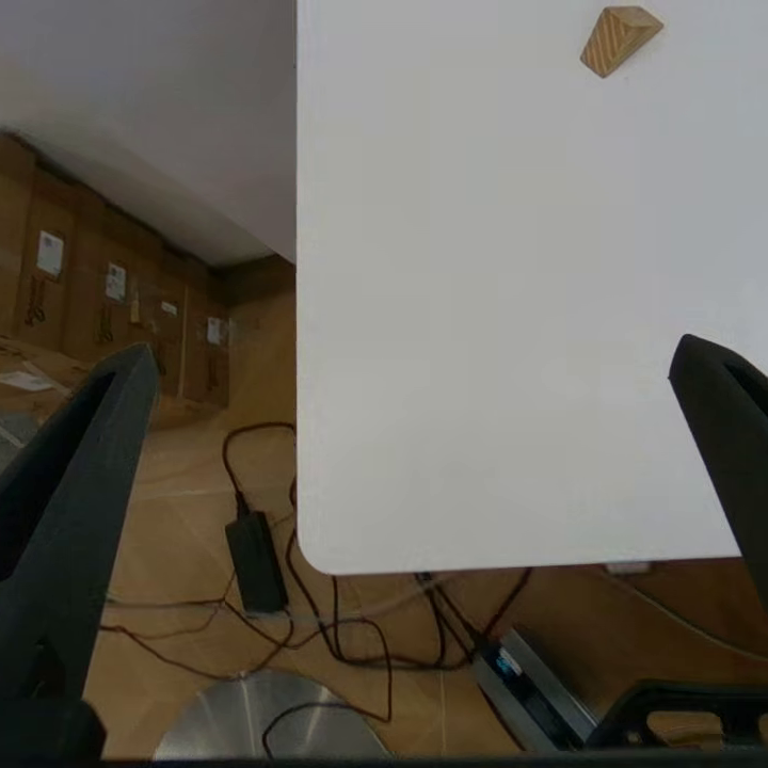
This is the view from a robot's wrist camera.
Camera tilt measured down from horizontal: 61°
